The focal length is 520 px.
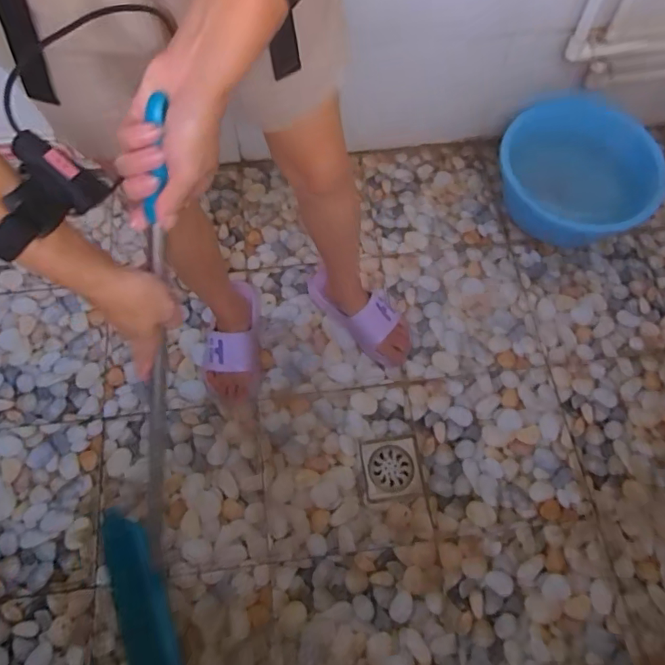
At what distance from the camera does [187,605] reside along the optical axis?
2.932 feet

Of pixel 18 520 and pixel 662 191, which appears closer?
pixel 18 520

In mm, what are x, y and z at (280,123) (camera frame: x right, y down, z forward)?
(-62, -252, 621)

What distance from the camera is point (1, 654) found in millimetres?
859

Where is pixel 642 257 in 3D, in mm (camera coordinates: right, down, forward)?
(717, -174, 1192)

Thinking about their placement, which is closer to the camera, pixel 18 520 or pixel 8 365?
pixel 18 520

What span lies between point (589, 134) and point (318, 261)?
0.677 metres

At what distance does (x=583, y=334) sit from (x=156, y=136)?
3.332ft

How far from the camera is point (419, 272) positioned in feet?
3.889

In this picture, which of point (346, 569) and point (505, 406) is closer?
point (346, 569)

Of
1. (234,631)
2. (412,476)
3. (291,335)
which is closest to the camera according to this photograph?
(234,631)

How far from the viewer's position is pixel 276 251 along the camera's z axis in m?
1.211

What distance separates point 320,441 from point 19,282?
30.14 inches

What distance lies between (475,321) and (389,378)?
0.234 m

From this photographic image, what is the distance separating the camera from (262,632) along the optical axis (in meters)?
0.876

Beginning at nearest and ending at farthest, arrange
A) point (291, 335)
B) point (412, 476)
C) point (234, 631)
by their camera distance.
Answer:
point (234, 631), point (412, 476), point (291, 335)

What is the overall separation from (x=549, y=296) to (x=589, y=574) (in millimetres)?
568

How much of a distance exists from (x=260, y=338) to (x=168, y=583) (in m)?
0.491

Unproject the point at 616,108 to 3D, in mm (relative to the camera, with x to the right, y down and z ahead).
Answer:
(639, -503, 1161)

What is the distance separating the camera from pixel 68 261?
1.272ft

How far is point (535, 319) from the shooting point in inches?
44.67

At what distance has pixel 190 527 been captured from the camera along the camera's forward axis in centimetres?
94.2

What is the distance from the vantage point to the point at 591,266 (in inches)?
46.93
